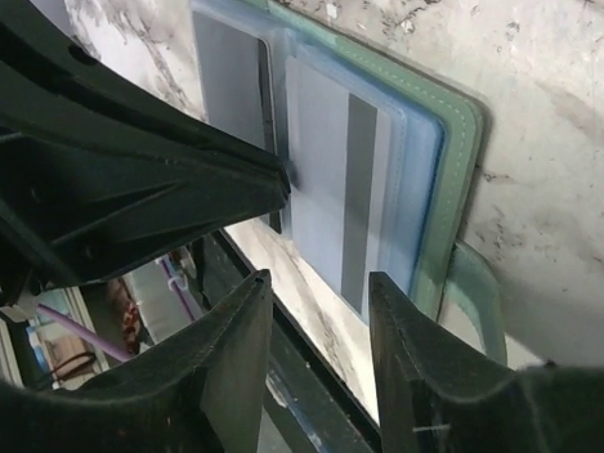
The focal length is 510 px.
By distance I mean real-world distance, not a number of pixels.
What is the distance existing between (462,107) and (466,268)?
46 mm

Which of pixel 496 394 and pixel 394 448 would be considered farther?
pixel 394 448

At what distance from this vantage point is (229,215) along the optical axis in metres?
0.19

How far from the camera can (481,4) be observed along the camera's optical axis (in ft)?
0.36

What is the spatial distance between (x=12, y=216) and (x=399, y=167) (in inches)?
4.68

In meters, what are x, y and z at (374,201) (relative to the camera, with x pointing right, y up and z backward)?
(0.023, 0.008, -0.156)

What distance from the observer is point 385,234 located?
15.7 centimetres

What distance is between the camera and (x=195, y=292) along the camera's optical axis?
1.566 ft

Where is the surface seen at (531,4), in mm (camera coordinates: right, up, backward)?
(47, 46, -99)

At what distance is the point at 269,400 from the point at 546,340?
293 millimetres

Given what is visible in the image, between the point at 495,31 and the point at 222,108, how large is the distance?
0.14 metres

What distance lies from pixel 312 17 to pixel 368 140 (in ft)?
0.17

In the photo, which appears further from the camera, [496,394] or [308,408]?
[308,408]

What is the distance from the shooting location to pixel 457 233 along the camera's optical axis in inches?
5.63

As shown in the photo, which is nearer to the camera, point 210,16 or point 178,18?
point 210,16

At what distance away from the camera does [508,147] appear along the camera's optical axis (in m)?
0.12

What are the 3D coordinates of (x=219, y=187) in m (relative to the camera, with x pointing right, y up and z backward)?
(-0.029, 0.014, -0.179)

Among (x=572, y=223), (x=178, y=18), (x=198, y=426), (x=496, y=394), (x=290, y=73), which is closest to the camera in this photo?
(x=496, y=394)

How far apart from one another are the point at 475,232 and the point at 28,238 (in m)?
0.14

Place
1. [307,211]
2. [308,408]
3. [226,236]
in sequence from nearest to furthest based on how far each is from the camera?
[307,211] < [308,408] < [226,236]

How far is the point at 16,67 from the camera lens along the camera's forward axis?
0.506ft

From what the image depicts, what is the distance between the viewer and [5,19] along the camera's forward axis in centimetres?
15.1

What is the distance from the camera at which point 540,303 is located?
125 mm
